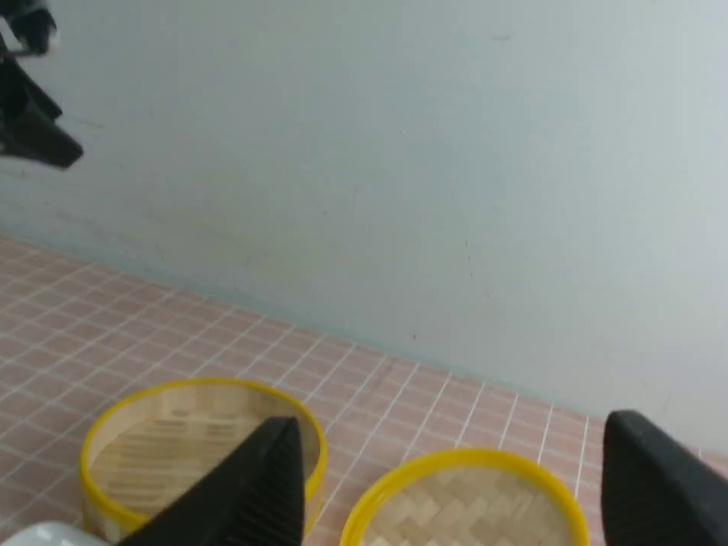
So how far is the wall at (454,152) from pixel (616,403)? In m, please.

approximately 0.383 m

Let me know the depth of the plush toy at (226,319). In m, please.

not found

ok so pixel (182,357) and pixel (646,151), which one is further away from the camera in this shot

pixel (182,357)

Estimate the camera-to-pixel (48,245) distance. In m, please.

approximately 1.148 m

